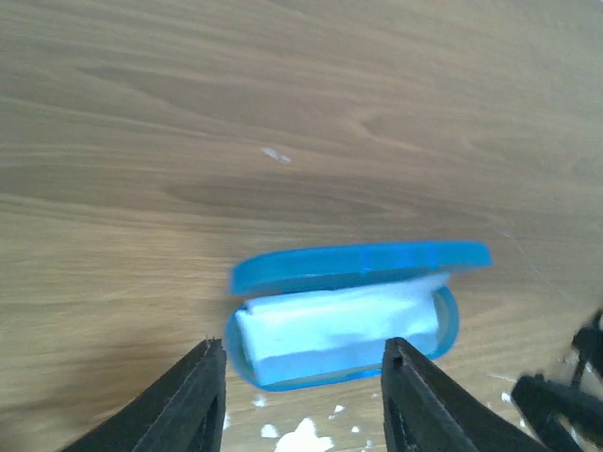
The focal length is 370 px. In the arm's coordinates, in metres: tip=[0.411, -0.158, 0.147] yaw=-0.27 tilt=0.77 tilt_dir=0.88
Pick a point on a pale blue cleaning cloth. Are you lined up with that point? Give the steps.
Pale blue cleaning cloth: pixel (302, 334)
Going straight down, the gripper lands at: (221, 340)
Error right in the picture ≈ 0.054 m
Error up in the picture ≈ 0.001 m
Picture right, in the arm's axes = (cos(yaw), sin(yaw)) = (cos(-0.27), sin(-0.27)) = (0.964, -0.267)
Picture up, in the arm's axes = (-sin(yaw), cos(yaw)) = (0.267, 0.964)
Move = error right × picture right + error up × picture up = 0.054 × (0.964, -0.267) + 0.001 × (0.267, 0.964) = (0.052, -0.013) m
Target = tip + move = (0.411, -0.158) + (0.052, -0.013) = (0.463, -0.171) m
Distance to move = √(0.052² + (-0.013)²) = 0.054 m
Lined up (within 0.02 m)? 0.054 ≥ 0.02, so no
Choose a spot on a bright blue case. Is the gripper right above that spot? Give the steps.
Bright blue case: pixel (349, 266)
Going straight down, the gripper lands at: (221, 340)
Error right in the picture ≈ 0.048 m
Error up in the picture ≈ 0.035 m
Picture right, in the arm's axes = (cos(yaw), sin(yaw)) = (cos(-0.27), sin(-0.27)) = (0.964, -0.267)
Picture up, in the arm's axes = (-sin(yaw), cos(yaw)) = (0.267, 0.964)
Move = error right × picture right + error up × picture up = 0.048 × (0.964, -0.267) + 0.035 × (0.267, 0.964) = (0.056, 0.021) m
Target = tip + move = (0.411, -0.158) + (0.056, 0.021) = (0.467, -0.137) m
Distance to move = √(0.056² + 0.021²) = 0.060 m
Lined up (within 0.02 m)? 0.060 ≥ 0.02, so no
